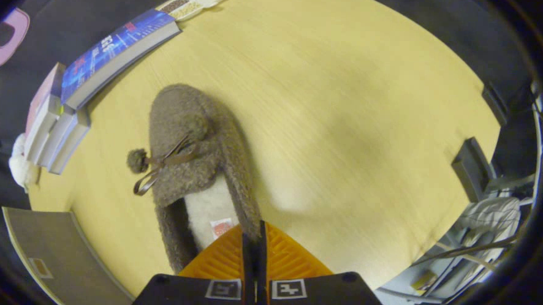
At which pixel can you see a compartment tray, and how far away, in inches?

There isn't a compartment tray in this view.

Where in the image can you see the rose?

This image doesn't seem to have a rose in it.

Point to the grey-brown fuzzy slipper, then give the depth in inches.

(194, 156), 5.9 inches

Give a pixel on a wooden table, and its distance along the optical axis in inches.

(350, 107), 7.7 inches

